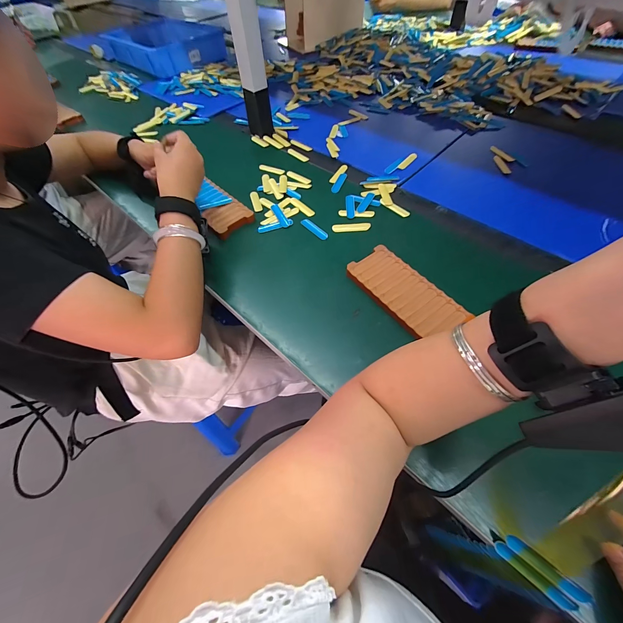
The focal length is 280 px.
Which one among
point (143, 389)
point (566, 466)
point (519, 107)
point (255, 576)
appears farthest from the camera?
point (519, 107)

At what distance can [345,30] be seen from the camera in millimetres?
956

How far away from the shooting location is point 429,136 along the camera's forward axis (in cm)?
61.5

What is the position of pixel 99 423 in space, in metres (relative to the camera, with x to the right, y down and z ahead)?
(-0.540, 0.287, 0.718)

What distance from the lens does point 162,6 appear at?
1549mm

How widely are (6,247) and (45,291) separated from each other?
58 millimetres

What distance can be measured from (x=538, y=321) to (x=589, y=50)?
128.7 cm

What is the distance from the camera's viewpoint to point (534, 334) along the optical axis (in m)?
0.162

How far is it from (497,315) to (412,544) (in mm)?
513

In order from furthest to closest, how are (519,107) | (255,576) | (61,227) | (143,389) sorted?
(519,107)
(143,389)
(61,227)
(255,576)

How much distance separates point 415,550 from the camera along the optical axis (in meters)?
0.488

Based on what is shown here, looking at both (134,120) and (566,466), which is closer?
(566,466)

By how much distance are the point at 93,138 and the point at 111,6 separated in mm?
1669

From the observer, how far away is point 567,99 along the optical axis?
2.145 ft

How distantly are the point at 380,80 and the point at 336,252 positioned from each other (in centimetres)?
63.3

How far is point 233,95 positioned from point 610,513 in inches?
41.79

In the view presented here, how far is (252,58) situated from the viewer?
1.771 feet

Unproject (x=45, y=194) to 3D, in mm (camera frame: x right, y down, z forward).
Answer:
(-752, -331, 794)

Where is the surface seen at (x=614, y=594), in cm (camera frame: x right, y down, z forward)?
(25.2, 23.6, 23.4)

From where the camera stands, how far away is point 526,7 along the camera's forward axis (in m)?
1.012

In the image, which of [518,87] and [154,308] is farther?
[518,87]

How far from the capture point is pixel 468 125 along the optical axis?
62.6 centimetres

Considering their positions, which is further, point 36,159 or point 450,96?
point 450,96
